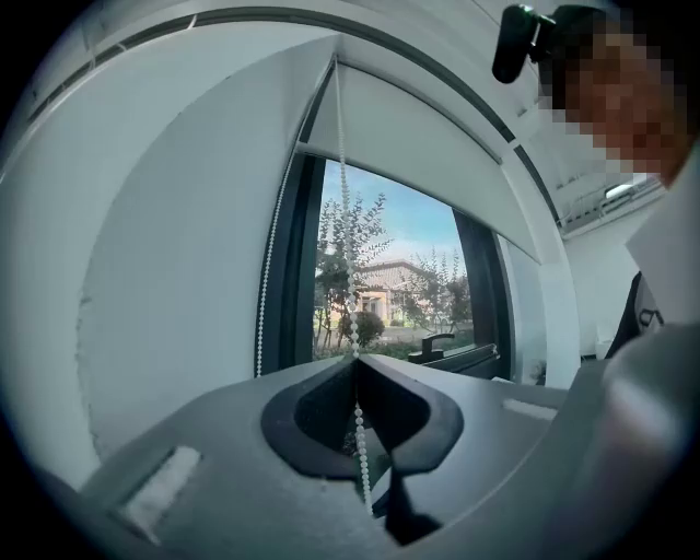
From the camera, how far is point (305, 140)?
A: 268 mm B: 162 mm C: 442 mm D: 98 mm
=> A
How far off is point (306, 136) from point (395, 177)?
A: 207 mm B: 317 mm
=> A
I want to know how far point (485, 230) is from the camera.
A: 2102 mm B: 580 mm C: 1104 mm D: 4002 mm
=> B
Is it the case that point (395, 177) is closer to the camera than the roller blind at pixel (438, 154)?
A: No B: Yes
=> B
